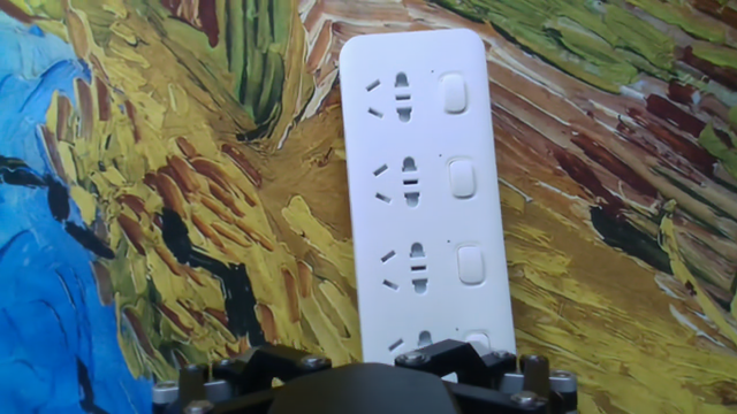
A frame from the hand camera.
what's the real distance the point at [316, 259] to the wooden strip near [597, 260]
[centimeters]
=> wooden strip not found
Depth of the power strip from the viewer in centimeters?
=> 25.2 centimetres
